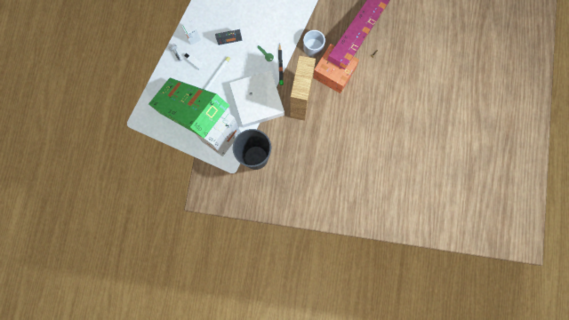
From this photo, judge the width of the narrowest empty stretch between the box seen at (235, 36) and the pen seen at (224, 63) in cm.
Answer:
3 cm.
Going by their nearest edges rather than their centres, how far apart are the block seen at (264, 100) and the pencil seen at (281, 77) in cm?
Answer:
1 cm.
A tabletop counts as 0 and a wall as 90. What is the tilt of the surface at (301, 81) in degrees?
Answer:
0°.
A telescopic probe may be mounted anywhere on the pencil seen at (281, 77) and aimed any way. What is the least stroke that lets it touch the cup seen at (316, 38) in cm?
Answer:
5 cm.
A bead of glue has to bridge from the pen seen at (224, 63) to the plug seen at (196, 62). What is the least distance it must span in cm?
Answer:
3 cm.
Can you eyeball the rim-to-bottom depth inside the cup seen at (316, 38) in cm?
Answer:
4 cm.
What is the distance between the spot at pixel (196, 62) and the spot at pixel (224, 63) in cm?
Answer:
6 cm.
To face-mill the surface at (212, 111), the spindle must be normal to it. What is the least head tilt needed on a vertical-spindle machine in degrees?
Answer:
43°.
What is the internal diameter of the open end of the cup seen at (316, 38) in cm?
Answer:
4 cm.
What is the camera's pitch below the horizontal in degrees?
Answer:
80°.
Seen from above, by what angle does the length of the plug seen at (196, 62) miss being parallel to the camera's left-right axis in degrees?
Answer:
40°.
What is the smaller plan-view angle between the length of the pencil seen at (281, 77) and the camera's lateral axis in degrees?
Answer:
88°.
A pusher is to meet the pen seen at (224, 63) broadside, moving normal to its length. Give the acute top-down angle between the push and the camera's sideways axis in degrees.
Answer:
37°.
